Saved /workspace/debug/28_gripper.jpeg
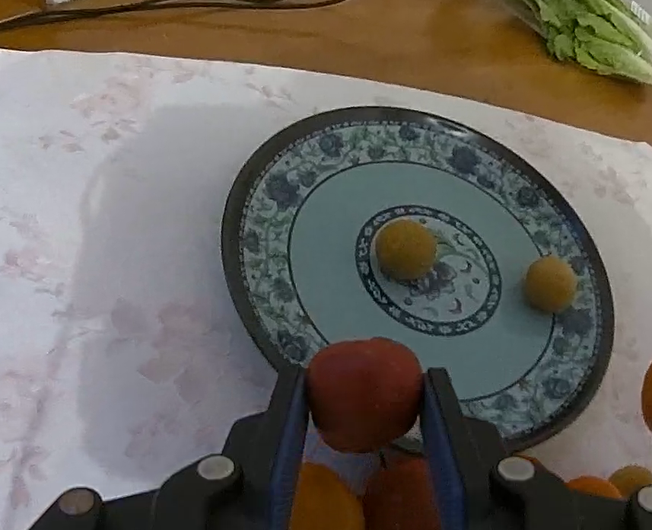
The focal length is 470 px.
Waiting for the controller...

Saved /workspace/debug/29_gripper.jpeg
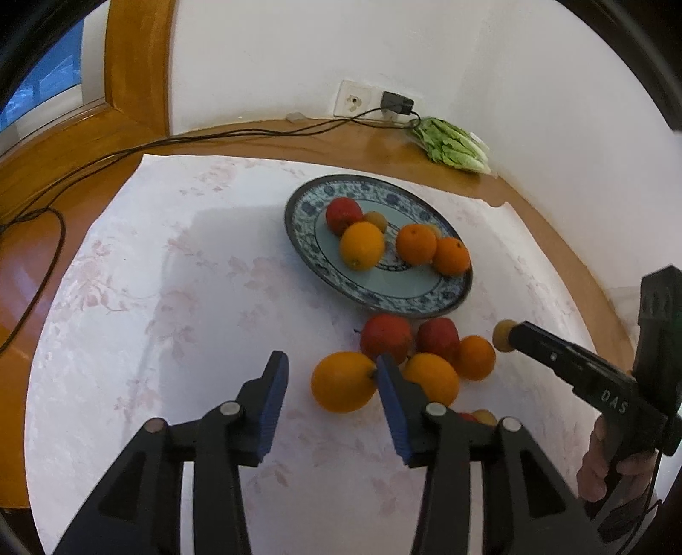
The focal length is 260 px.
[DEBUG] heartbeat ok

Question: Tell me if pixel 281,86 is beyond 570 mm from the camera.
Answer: No.

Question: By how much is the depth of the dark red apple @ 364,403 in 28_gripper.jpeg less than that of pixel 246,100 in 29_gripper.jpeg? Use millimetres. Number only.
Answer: 238

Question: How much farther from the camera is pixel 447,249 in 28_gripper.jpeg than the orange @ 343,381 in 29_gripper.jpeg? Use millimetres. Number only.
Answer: 86

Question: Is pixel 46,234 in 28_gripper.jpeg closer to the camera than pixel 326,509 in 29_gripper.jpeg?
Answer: No.

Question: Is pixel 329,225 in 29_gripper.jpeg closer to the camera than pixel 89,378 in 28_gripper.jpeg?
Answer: No.

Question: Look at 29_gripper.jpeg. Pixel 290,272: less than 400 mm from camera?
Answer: Yes.

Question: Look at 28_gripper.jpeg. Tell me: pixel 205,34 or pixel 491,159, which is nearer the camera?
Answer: pixel 491,159

